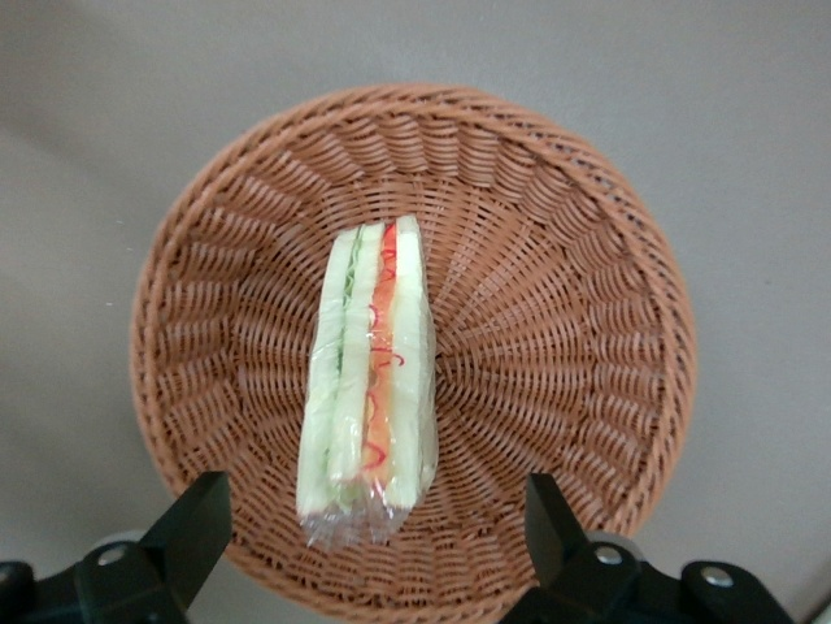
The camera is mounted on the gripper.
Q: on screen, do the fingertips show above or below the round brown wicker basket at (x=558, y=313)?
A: Below.
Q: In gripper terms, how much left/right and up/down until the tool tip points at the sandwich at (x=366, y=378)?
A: Left 10 millimeters and up 19 millimeters.
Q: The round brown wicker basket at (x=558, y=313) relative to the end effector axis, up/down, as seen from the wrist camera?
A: Up 33 millimeters.
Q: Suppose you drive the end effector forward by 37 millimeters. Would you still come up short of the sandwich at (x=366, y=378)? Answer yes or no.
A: Yes.
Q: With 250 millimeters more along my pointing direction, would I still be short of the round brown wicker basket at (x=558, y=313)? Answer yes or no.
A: No.
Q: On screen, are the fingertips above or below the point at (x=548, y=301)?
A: Below.
